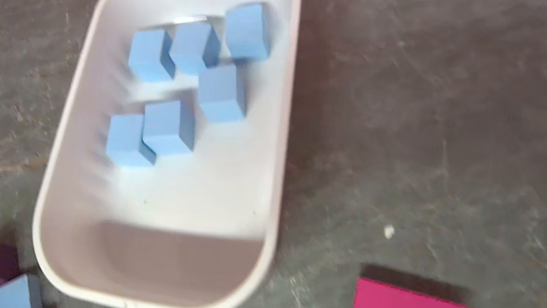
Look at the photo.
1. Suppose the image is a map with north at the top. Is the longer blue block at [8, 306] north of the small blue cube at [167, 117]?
no
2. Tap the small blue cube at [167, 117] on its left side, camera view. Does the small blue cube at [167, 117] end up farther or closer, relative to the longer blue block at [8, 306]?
farther
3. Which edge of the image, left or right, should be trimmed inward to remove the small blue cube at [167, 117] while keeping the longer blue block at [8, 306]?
right
